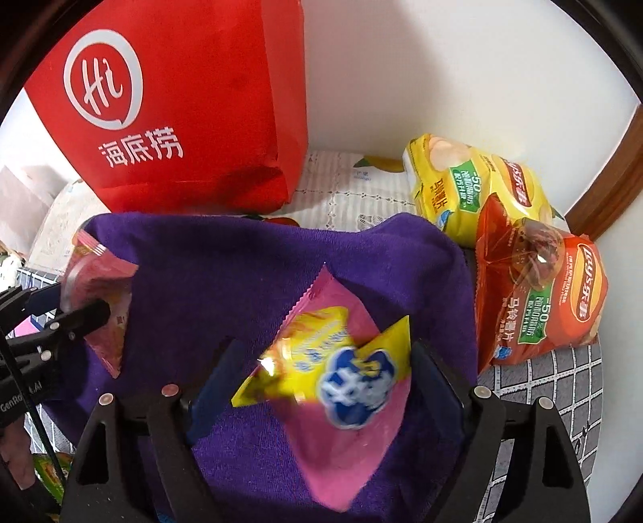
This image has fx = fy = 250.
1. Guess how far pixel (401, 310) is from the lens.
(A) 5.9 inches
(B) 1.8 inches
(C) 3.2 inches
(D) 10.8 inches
(A)
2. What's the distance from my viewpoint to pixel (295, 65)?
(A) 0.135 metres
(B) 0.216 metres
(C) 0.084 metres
(A)
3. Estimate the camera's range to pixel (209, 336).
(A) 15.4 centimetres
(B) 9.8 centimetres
(A)
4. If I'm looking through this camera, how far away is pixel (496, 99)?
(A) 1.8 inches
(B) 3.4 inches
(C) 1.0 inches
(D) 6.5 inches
(D)
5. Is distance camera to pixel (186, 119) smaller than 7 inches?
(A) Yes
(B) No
(A)
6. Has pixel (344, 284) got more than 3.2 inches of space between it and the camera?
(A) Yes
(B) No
(A)
